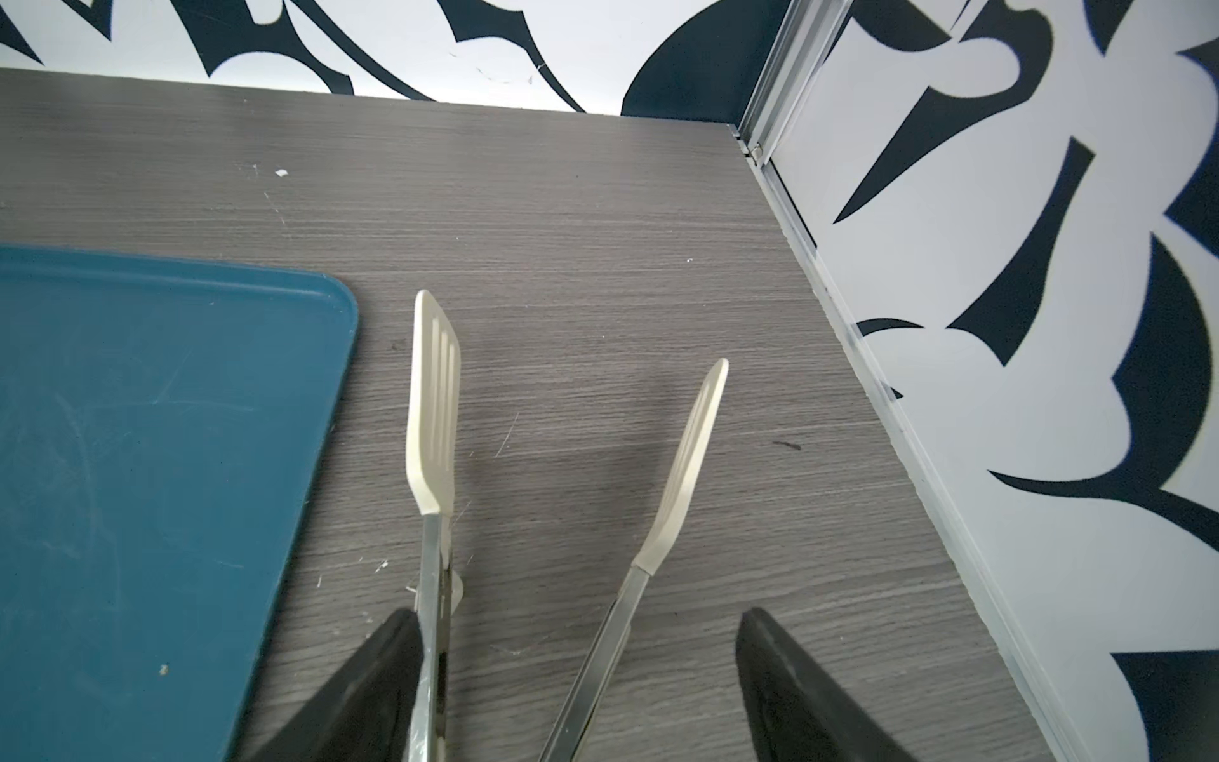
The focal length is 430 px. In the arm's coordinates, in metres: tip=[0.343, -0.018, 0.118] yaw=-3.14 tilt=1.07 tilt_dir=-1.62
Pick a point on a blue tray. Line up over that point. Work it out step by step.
Blue tray: at (171, 369)
Going straight down, the gripper lands at: (553, 663)
Gap right in the image ≈ -0.202 m
Gap up in the image ≈ 0.120 m
Image right, in the arm's axes = (cos(yaw), sin(yaw)) = (cos(-3.14), sin(-3.14)) = (-1.000, -0.002)
Image up, in the arm's axes = (-sin(yaw), cos(yaw)) = (0.002, -1.000)
Move = gap right * image right + gap up * image up = -0.202 * (-1.000, -0.002) + 0.120 * (0.002, -1.000) = (0.202, -0.120) m
Target = tip + move = (0.343, -0.018) + (0.202, -0.120) = (0.545, -0.138) m
Length of the move = sqrt(0.202^2 + (-0.120)^2) = 0.235 m
Lined up already (within 0.02 m)? 0.235 >= 0.02, so no
